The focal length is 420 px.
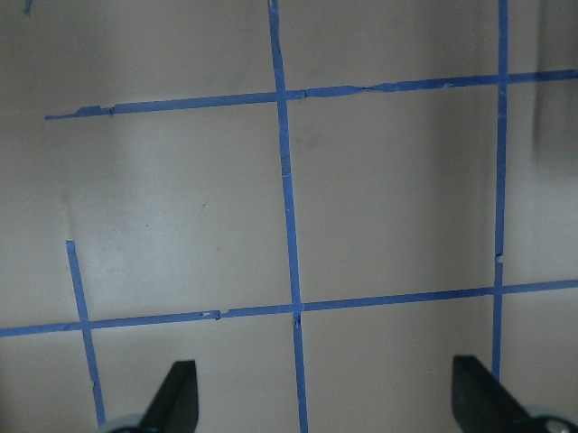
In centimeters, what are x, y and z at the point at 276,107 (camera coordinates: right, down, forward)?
(-1.5, -11.6, 44.6)

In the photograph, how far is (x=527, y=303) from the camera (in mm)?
497

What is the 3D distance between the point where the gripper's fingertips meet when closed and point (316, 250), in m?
0.318

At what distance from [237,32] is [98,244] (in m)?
0.273

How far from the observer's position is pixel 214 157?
1.487ft

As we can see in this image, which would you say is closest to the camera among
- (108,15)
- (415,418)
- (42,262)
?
(108,15)

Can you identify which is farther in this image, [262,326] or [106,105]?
[262,326]

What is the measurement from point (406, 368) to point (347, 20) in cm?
40.2

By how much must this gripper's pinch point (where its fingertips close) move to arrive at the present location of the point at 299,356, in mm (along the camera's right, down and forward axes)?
(-2, 110, 341)

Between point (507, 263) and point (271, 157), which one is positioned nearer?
point (271, 157)

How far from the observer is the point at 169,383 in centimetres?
12.7

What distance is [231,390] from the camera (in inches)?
19.95

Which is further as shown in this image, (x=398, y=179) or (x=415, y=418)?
(x=415, y=418)

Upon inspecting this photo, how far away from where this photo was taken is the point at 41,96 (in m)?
0.435

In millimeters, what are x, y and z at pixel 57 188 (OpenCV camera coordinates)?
(-253, -30, 454)

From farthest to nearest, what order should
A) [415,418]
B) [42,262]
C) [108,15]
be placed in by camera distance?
[415,418] → [42,262] → [108,15]

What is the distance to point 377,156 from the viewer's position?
459 millimetres

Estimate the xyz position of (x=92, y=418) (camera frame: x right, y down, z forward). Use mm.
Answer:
(-241, 245, 507)

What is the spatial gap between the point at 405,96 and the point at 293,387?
362 mm

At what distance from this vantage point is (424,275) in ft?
1.597

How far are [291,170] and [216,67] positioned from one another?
0.132 m

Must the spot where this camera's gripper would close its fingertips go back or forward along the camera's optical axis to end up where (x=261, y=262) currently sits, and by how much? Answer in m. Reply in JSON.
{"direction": "forward", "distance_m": 0.317}

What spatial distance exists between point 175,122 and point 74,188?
13.2 cm

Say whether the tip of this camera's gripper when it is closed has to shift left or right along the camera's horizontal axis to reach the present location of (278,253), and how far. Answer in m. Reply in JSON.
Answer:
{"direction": "left", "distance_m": 0.026}

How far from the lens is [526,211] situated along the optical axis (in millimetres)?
476

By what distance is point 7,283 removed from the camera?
0.472m

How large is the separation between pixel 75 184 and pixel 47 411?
0.925 ft
